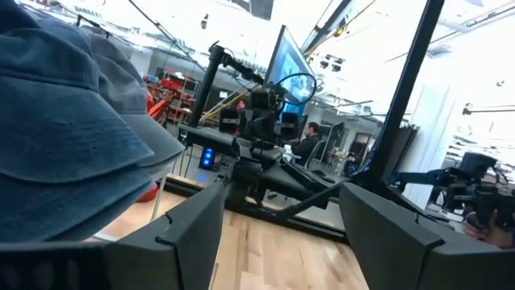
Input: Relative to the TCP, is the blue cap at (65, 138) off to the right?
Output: no
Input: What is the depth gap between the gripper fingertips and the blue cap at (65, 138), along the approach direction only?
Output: approximately 8 cm
